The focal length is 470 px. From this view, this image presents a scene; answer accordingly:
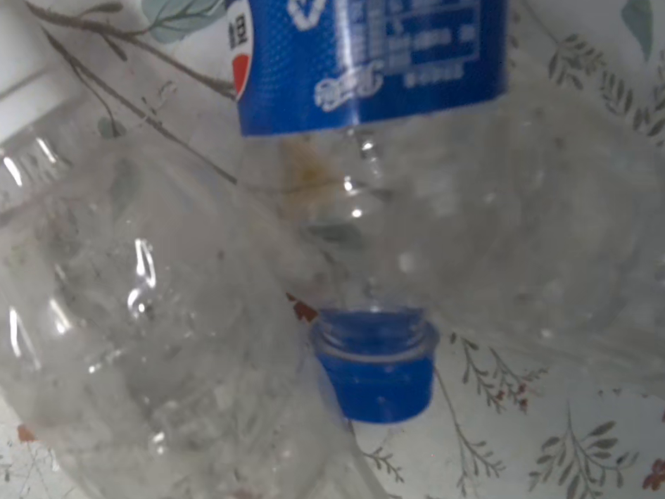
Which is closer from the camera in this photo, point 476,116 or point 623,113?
point 476,116

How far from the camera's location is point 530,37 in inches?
7.18

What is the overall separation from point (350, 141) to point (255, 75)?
0.080ft

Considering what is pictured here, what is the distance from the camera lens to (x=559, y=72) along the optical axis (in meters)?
0.192

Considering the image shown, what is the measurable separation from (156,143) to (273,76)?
0.047 metres

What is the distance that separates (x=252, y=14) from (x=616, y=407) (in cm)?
22.9

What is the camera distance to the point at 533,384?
0.221 m

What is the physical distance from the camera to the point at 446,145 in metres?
0.098

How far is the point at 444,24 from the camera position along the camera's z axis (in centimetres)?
9.1

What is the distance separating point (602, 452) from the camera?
0.829 feet

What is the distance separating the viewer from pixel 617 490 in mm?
265

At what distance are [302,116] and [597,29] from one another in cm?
14.2

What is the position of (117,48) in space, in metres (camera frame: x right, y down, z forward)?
(-0.055, -0.050, 0.115)

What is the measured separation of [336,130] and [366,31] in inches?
0.63

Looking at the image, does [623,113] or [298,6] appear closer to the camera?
[298,6]

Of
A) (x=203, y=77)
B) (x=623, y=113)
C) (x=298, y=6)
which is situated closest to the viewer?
(x=298, y=6)

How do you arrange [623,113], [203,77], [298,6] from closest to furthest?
[298,6] < [203,77] < [623,113]

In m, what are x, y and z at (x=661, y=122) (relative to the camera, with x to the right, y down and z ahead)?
(0.112, -0.043, 0.221)

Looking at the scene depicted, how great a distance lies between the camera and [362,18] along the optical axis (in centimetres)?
8.8

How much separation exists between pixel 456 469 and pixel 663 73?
155 mm

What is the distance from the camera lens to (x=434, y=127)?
3.76 inches

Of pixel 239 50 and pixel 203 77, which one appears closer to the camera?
pixel 239 50

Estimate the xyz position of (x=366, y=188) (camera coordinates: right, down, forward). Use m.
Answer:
(0.005, -0.011, 0.097)
